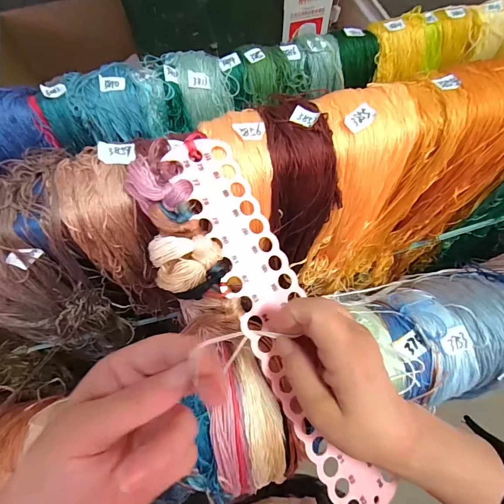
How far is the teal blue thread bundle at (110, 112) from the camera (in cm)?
40.6
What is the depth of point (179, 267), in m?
0.220
